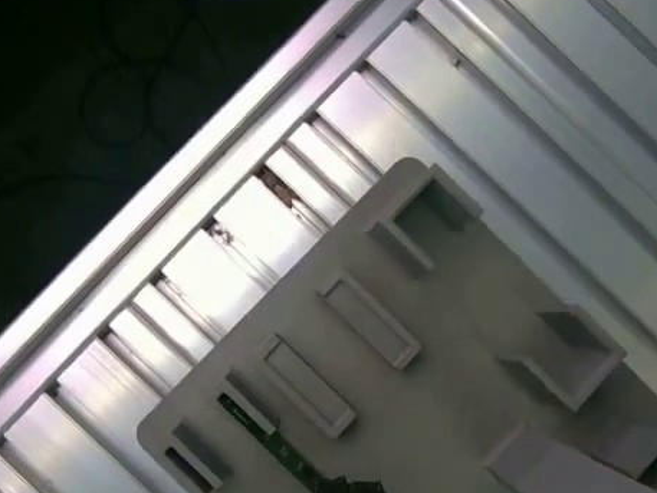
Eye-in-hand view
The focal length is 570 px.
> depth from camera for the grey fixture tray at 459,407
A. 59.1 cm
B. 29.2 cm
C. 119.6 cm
B. 29.2 cm
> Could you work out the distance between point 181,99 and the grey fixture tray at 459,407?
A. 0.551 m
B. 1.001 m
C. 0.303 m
B. 1.001 m
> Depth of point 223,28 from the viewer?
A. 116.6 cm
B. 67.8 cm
A. 116.6 cm
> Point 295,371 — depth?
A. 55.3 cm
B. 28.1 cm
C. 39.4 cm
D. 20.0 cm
B. 28.1 cm
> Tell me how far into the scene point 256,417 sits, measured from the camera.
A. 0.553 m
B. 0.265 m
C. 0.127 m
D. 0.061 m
B. 0.265 m
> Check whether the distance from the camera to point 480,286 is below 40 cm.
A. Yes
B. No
A. Yes
